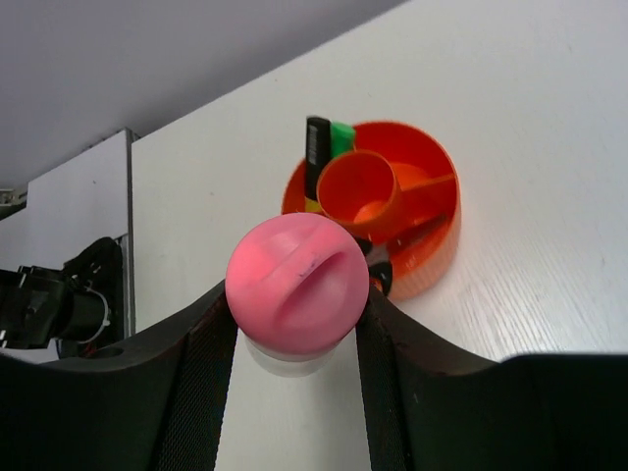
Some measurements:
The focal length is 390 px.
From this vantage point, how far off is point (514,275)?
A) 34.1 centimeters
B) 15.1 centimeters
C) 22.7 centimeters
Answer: A) 34.1 centimeters
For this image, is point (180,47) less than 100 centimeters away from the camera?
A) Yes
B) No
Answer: A) Yes
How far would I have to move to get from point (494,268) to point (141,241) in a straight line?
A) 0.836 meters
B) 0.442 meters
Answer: B) 0.442 meters
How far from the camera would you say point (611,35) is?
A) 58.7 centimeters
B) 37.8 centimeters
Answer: B) 37.8 centimeters
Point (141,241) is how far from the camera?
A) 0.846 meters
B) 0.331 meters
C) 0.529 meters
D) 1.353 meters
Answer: C) 0.529 meters
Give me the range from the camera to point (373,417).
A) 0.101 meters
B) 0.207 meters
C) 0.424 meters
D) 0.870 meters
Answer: A) 0.101 meters
